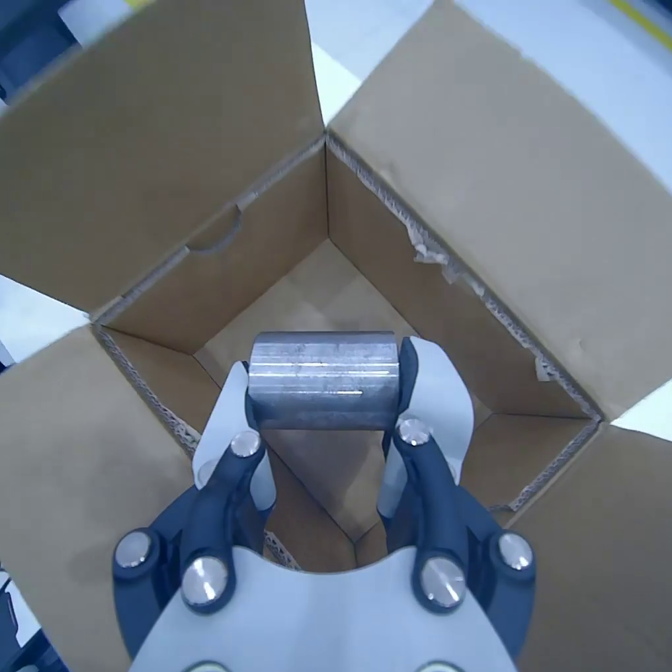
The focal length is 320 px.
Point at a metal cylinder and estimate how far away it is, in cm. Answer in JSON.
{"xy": [305, 379], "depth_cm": 10.9}
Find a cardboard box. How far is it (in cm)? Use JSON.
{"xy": [170, 188], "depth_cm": 19.4}
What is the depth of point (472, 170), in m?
0.22
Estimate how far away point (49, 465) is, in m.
0.19
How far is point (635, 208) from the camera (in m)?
0.19
